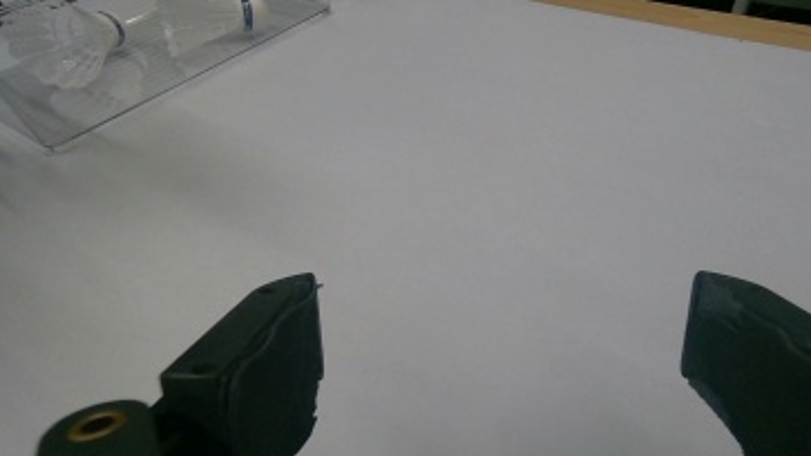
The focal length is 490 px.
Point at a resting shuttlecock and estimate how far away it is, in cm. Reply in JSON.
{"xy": [199, 21], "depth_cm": 38.2}
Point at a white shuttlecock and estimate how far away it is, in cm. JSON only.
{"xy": [70, 61], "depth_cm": 36.9}
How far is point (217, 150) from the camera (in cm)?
28.9
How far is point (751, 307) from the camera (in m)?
0.080
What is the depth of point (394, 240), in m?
0.230
